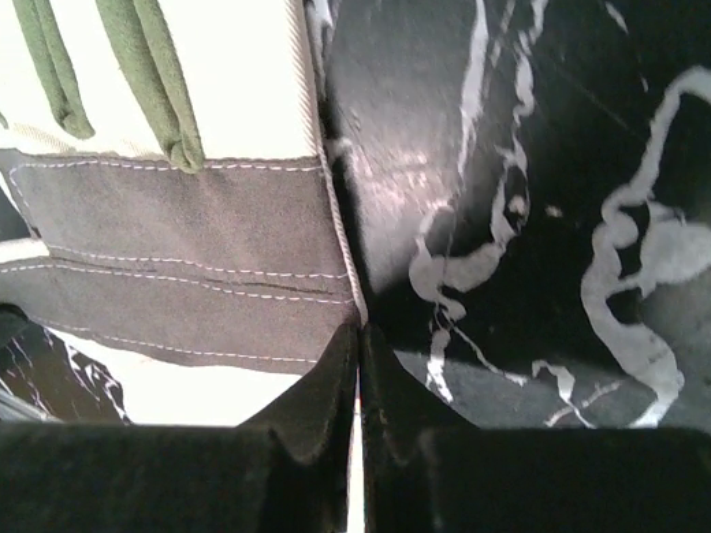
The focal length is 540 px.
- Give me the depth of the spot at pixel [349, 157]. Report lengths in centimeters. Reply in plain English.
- The range from the camera to the spot at pixel [349, 157] is 12.2 centimeters.
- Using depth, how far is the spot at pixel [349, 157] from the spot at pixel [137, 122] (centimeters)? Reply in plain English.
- Measured point to point, the spot at pixel [349, 157] and the spot at pixel [137, 122] are 5.7 centimeters apart.
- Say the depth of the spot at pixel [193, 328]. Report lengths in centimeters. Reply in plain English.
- Seen from the camera, the spot at pixel [193, 328] lies at a depth of 17.6 centimeters.
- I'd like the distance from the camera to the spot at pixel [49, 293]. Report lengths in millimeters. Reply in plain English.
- The spot at pixel [49, 293] sits 201 millimeters from the camera.
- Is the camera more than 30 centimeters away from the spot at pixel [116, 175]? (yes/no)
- no
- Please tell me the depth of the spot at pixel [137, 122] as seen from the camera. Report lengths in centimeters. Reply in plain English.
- The distance between the lens and the spot at pixel [137, 122] is 13.7 centimeters.
